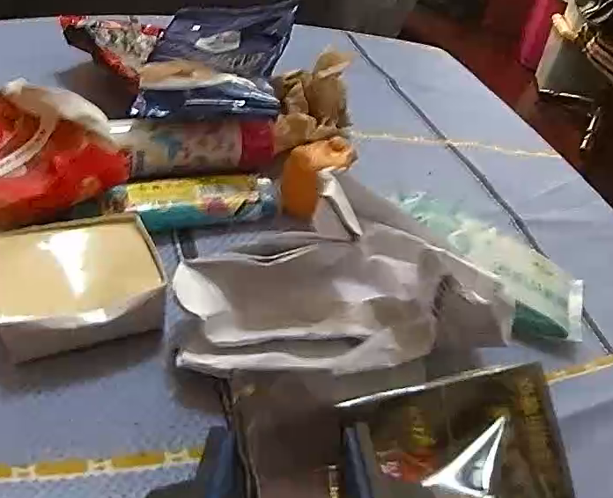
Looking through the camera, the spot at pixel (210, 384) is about 15.2 cm away.
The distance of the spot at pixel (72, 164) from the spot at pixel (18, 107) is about 3.3 cm.
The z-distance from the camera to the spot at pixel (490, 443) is 12.7 cm.
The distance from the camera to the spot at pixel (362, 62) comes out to 36.9 cm.
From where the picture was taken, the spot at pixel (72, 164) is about 16.3 cm away.
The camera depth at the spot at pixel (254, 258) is 16.6 cm.
